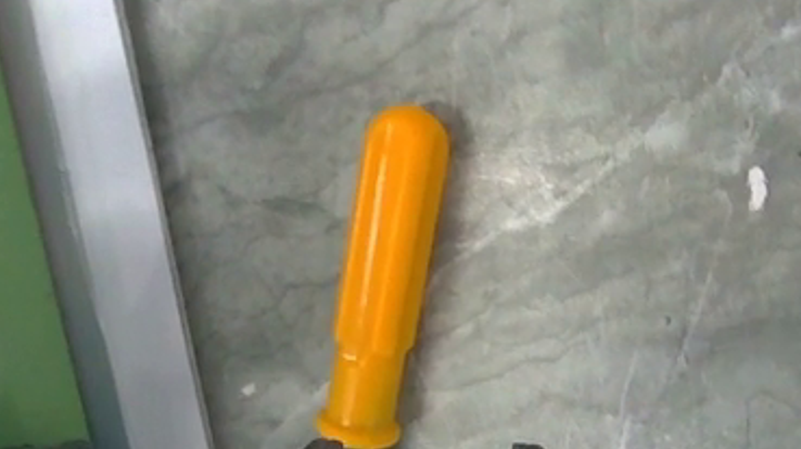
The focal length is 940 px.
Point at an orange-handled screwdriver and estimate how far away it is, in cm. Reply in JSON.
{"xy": [407, 137], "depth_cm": 18.8}
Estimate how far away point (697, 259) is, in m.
0.18
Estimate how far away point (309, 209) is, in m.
0.22
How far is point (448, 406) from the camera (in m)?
0.21
